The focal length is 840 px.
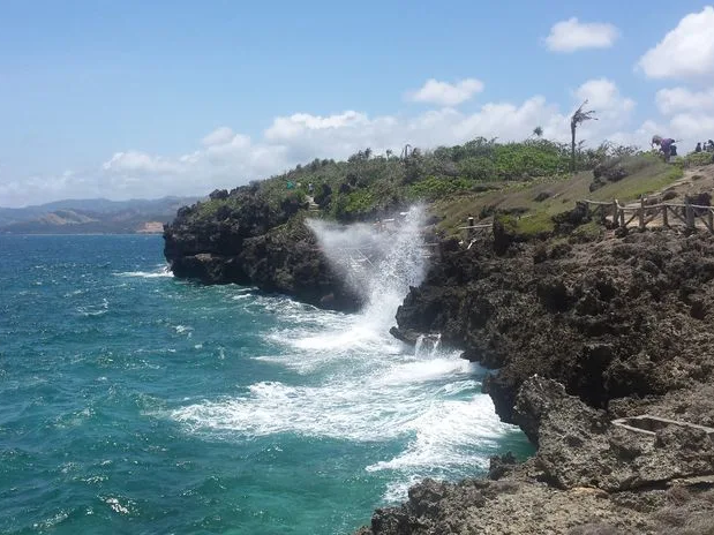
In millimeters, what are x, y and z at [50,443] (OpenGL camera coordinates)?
(-9356, -5364, -25475)

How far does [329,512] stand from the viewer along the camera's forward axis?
62.0ft

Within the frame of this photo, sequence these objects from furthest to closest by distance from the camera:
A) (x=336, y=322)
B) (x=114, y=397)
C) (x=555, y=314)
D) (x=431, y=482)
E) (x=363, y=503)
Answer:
(x=336, y=322) → (x=114, y=397) → (x=555, y=314) → (x=363, y=503) → (x=431, y=482)

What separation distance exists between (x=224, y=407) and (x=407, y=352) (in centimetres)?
1037

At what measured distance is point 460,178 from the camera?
233 ft

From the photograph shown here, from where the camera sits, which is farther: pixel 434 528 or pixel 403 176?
pixel 403 176

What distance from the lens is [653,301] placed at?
937 inches

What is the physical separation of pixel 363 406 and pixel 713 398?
12139 mm

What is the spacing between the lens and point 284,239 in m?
63.7

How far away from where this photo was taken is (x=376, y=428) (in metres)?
24.7

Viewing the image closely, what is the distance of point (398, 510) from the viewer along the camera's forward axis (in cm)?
1448

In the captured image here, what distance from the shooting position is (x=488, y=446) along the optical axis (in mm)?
21841

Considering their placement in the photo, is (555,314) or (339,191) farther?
(339,191)

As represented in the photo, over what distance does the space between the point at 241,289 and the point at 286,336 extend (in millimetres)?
23426

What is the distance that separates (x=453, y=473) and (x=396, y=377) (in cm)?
1134

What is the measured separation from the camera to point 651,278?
24.6m

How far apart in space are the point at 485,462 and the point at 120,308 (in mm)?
41637

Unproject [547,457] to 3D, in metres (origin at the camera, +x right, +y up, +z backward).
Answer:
(3.39, -3.38, -14.86)

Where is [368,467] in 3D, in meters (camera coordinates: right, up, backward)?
(0.29, -5.12, -21.37)

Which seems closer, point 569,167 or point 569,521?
point 569,521

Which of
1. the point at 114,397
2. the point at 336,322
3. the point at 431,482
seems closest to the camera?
the point at 431,482

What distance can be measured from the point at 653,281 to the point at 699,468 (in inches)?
453

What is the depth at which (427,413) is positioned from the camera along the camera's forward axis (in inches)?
1008
